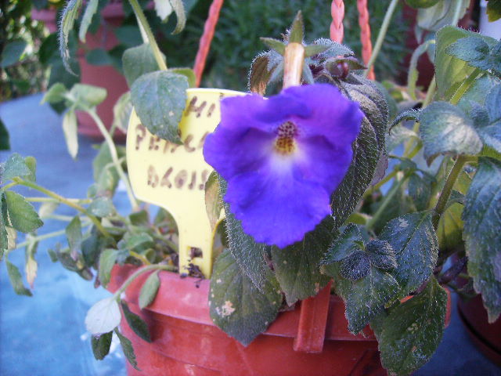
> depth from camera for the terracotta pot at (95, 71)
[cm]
71.1 cm
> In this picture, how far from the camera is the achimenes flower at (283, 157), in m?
0.231 m
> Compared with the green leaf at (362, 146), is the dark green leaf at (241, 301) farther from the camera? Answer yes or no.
Yes
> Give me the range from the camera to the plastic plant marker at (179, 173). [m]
0.319 m
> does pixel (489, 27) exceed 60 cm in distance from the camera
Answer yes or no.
No
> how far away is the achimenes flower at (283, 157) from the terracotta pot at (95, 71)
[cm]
51.6 cm
